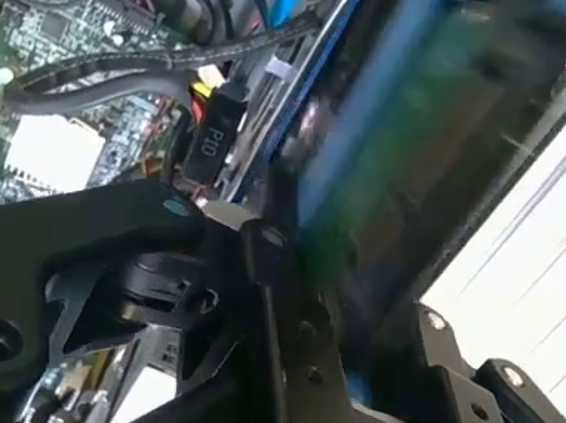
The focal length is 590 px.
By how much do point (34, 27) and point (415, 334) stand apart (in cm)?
28.1

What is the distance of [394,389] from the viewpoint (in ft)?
0.359

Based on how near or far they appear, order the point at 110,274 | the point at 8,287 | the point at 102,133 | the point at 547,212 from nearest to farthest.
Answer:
the point at 8,287 → the point at 110,274 → the point at 102,133 → the point at 547,212

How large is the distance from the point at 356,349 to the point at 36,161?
280 mm

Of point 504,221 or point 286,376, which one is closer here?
point 286,376

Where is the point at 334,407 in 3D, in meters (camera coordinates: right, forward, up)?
(0.007, 0.078, -0.027)

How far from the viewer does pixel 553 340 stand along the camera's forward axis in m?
0.413

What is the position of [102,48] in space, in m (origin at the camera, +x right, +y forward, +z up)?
(-0.094, 0.316, 0.086)

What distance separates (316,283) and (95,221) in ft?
0.152

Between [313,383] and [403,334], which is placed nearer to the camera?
[313,383]

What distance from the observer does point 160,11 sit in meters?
0.310

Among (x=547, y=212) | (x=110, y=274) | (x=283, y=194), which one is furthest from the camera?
(x=547, y=212)

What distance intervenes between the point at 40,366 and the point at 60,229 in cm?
2.7

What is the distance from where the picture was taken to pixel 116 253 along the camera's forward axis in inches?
3.74

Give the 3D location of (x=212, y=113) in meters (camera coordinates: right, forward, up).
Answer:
(-0.016, 0.133, 0.022)

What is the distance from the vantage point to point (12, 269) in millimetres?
78

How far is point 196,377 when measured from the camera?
0.104 metres

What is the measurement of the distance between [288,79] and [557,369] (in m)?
0.339

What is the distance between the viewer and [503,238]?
1.243 feet

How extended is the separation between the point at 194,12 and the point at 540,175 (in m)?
0.225

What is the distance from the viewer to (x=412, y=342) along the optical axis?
11.0cm

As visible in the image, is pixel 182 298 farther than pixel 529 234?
No

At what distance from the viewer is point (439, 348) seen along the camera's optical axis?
109mm
